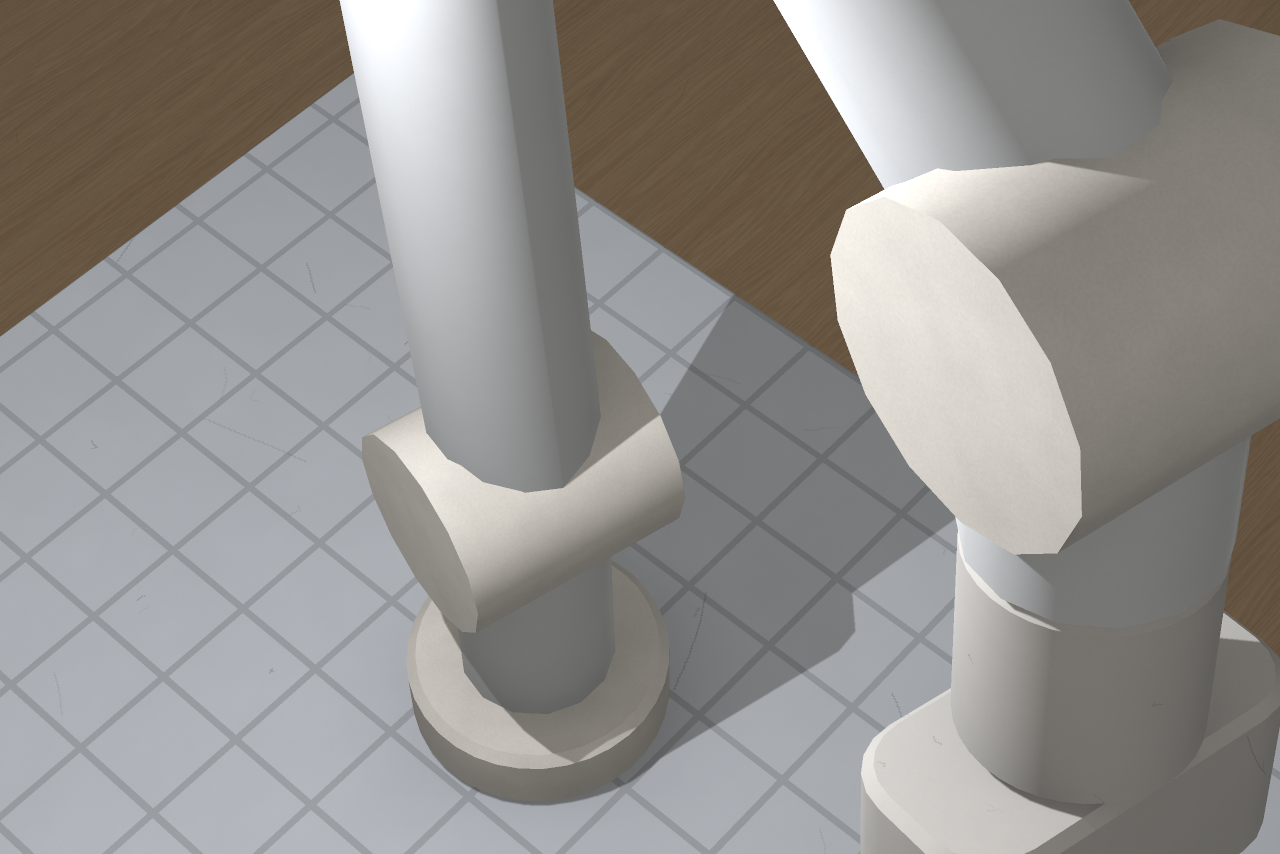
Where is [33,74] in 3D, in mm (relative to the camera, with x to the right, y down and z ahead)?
(-564, -328, 2224)

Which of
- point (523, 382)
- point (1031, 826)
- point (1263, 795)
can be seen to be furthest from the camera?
point (523, 382)

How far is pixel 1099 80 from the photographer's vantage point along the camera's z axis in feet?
1.531

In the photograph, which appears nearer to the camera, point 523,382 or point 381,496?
point 523,382

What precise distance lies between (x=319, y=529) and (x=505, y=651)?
6.47 inches

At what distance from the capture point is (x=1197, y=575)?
1.699ft

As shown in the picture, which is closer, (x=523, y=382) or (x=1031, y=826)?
(x=1031, y=826)

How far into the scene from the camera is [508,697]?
3.077ft

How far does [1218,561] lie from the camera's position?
20.55 inches

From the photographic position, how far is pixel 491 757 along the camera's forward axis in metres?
0.937

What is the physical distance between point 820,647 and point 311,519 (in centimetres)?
22.9

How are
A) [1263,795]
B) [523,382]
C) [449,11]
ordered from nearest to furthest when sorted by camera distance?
[1263,795]
[449,11]
[523,382]

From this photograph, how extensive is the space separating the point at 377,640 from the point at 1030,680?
51.1 cm

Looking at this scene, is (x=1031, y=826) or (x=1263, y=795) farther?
(x=1263, y=795)

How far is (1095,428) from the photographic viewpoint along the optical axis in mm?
451

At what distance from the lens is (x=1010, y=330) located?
452mm

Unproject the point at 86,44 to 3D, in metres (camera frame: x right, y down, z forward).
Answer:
(-0.520, -0.360, 2.246)

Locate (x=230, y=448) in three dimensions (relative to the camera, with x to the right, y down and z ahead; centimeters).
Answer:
(-18.3, 1.0, 106.8)

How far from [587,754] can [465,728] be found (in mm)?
49

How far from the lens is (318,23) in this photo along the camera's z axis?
2259mm

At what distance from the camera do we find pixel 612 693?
0.951 meters

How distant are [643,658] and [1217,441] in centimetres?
50.2

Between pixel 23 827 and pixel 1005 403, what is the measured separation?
1.992 ft
